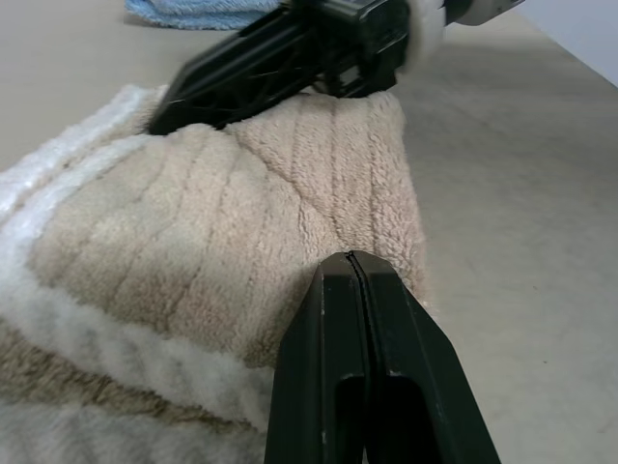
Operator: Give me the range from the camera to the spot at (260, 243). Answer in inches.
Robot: 4.0 inches
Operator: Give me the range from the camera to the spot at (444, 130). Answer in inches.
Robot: 7.2 inches
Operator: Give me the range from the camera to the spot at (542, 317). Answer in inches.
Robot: 4.4 inches
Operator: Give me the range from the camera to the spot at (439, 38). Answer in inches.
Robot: 5.9 inches
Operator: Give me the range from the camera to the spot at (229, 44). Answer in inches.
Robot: 5.7 inches
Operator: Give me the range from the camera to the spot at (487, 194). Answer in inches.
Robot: 5.9 inches
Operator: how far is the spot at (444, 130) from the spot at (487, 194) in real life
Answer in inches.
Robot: 1.9 inches
